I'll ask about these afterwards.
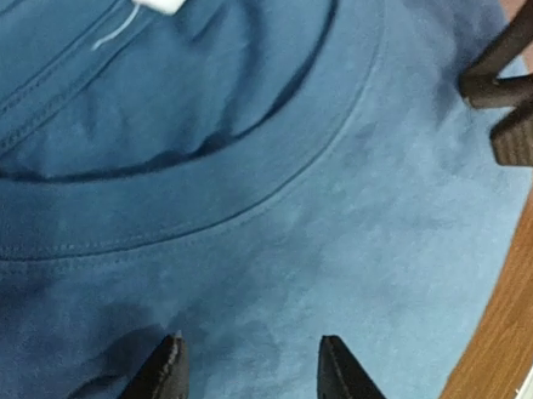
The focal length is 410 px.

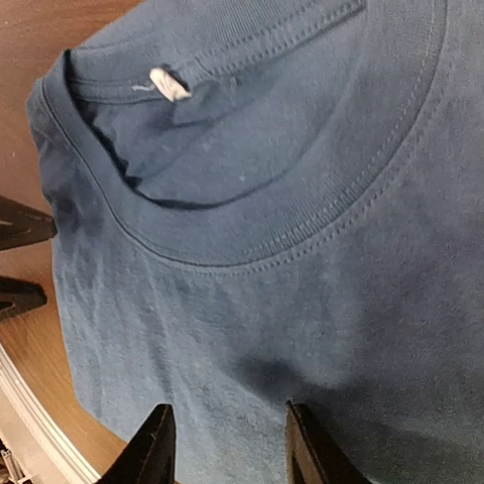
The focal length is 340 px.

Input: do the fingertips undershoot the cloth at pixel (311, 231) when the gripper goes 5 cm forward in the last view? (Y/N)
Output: N.
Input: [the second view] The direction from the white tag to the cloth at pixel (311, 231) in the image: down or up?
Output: Down.
